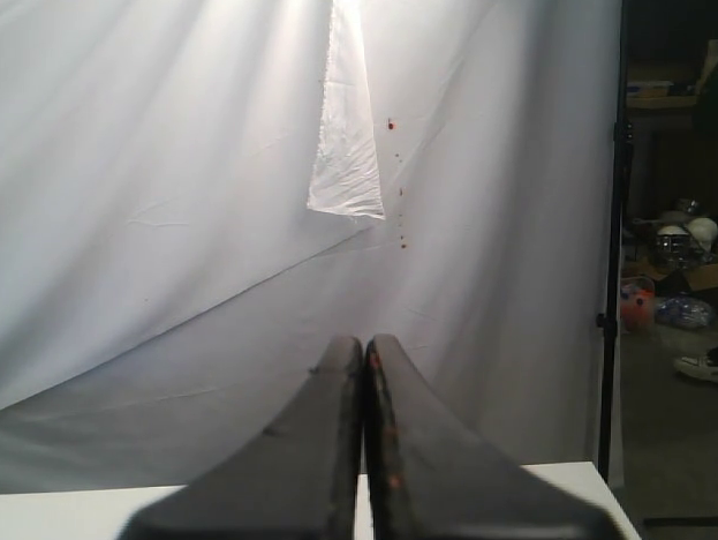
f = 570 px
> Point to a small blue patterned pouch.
This image doesn't seem to have a small blue patterned pouch in it.
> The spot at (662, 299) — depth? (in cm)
Around 407cm.
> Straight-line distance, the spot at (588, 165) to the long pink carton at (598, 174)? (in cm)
There isn't a long pink carton in this view.
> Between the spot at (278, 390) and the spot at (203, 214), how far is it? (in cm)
About 44cm apart.
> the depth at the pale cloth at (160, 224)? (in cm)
It's roughly 118cm from the lens.
